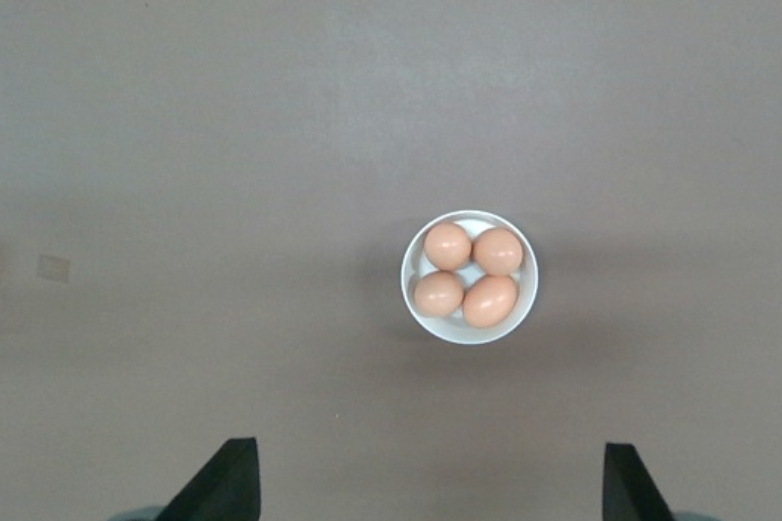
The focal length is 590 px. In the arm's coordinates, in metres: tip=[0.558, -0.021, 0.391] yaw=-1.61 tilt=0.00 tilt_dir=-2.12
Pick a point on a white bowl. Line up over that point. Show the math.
White bowl: at (449, 329)
Spot straight below the gripper: (457, 264)
Error right in the image ≈ -0.009 m
Error up in the image ≈ -0.059 m
Image right, in the arm's axes = (cos(yaw), sin(yaw)) = (cos(-1.61), sin(-1.61)) = (-0.039, -0.999)
Image up, in the arm's axes = (-sin(yaw), cos(yaw)) = (0.999, -0.039)
Move = error right × image right + error up × image up = -0.009 × (-0.039, -0.999) + (-0.059) × (0.999, -0.039) = (-0.059, 0.011) m
Target = tip + move = (0.558, -0.021) + (-0.059, 0.011) = (0.499, -0.010) m
Length of the move = √((-0.059)² + 0.011²) = 0.060 m
Lined up already (within 0.02 m)? 0.060 ≥ 0.02, so no
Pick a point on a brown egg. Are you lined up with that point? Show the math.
Brown egg: at (490, 300)
Spot straight below the gripper: (457, 264)
Error right in the image ≈ 0.027 m
Error up in the image ≈ -0.032 m
Image right, in the arm's axes = (cos(yaw), sin(yaw)) = (cos(-1.61), sin(-1.61)) = (-0.039, -0.999)
Image up, in the arm's axes = (-sin(yaw), cos(yaw)) = (0.999, -0.039)
Move = error right × image right + error up × image up = 0.027 × (-0.039, -0.999) + (-0.032) × (0.999, -0.039) = (-0.033, -0.026) m
Target = tip + move = (0.558, -0.021) + (-0.033, -0.026) = (0.525, -0.047) m
Length of the move = √((-0.033)² + (-0.026)²) = 0.042 m
Lined up (within 0.02 m)? 0.042 ≥ 0.02, so no
